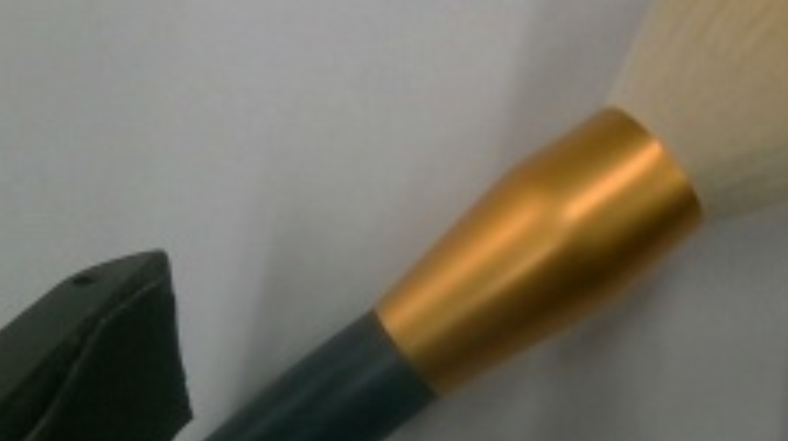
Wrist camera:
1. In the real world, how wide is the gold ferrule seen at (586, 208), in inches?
0.8 in, roughly.
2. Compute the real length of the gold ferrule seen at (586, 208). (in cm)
Roughly 4.5 cm.
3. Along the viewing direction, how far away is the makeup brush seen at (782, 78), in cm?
It's roughly 9.5 cm from the lens.
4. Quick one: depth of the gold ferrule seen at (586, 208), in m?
0.102 m, roughly.
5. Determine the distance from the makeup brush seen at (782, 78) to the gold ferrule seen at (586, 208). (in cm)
Around 2.9 cm, point to point.
